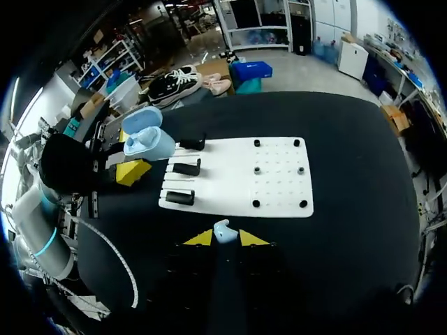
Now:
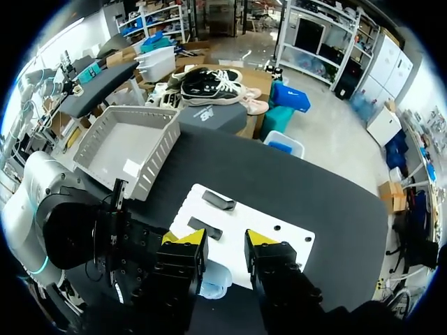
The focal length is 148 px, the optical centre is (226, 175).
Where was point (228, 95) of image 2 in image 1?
[189, 85]
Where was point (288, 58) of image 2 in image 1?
[239, 42]
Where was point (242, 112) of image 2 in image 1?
[208, 94]
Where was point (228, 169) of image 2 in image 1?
[198, 123]
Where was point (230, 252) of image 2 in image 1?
[220, 182]
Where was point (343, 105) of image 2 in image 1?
[308, 59]
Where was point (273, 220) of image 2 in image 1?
[251, 139]
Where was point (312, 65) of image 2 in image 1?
[262, 37]
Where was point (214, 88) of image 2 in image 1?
[175, 84]
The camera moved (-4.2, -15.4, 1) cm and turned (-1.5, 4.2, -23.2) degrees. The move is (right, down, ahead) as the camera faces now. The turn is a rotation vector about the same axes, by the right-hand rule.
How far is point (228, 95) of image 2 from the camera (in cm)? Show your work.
Same point in image 1: (189, 85)
Lens distortion: too large to triangulate
Depth ≈ 58.2 cm
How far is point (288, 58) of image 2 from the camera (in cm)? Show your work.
Same point in image 1: (239, 42)
Lens distortion: too large to triangulate
Depth ≈ 198.0 cm
